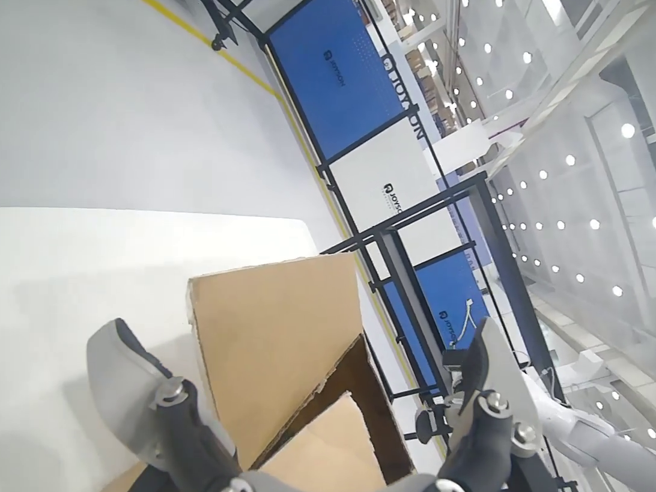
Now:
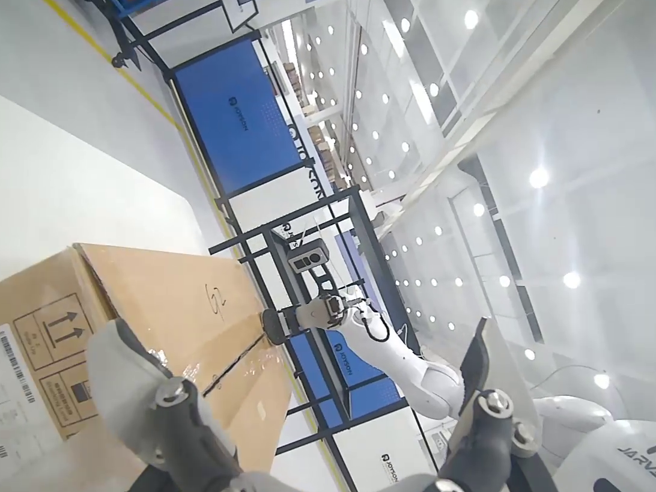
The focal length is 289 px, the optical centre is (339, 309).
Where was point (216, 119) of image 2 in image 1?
[309, 76]
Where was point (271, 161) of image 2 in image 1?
[368, 112]
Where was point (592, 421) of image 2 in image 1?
out of view
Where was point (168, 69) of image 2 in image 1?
[262, 35]
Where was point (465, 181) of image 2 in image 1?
[609, 94]
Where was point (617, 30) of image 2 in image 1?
out of view
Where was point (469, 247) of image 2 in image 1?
[613, 180]
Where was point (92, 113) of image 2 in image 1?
[202, 109]
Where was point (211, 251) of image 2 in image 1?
[324, 252]
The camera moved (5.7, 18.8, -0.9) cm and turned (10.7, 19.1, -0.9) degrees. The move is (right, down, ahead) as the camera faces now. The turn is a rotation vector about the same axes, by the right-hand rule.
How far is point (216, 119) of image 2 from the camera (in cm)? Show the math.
Same point in image 1: (309, 76)
Lens distortion: too large to triangulate
Estimated depth ≈ 299.2 cm
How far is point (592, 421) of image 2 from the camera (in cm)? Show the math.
Same point in image 1: out of view, so can't triangulate
Estimated depth ≈ 47.1 cm
